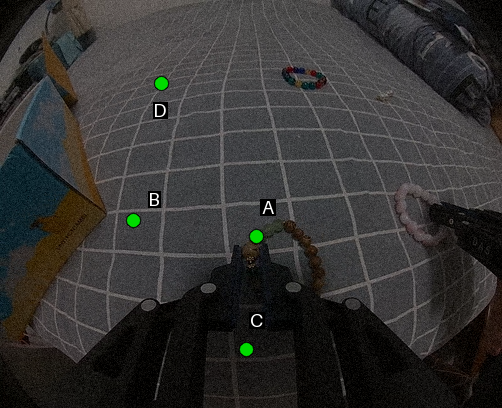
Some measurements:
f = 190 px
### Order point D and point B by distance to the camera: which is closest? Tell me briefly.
Point B is nearer.

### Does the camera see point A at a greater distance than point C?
Yes.

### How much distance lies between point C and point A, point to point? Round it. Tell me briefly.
Around 8 centimeters, point to point.

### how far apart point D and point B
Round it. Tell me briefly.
Close to 22 centimeters.

